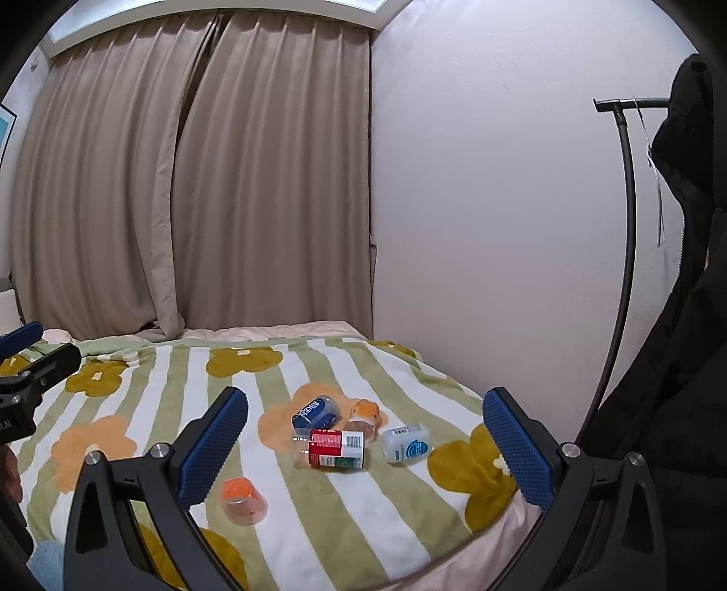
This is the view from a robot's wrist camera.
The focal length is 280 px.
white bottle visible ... Yes.
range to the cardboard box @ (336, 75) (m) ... Not visible.
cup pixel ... (243, 500)
